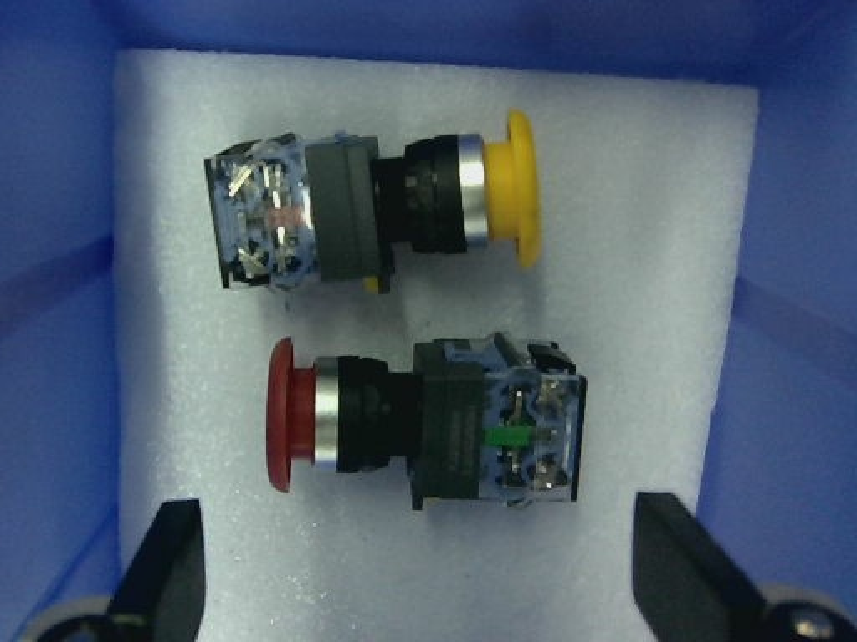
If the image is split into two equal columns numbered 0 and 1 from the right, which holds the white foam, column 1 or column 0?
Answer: column 0
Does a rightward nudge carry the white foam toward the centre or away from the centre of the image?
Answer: away from the centre
